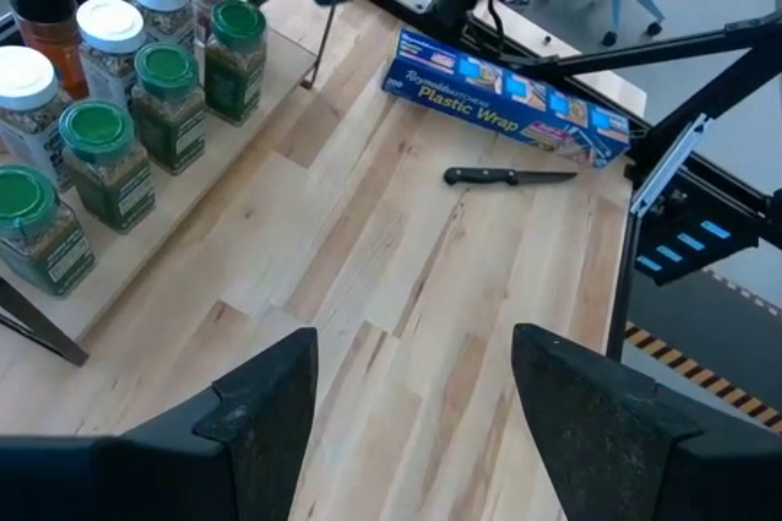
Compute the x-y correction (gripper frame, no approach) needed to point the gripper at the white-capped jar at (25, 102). Move the gripper 23.5 centimeters to the left and 5.2 centimeters up.
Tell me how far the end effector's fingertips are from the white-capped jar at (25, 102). Looks like 32.9 centimeters.
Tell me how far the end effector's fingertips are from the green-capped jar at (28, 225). Looks like 26.4 centimeters.
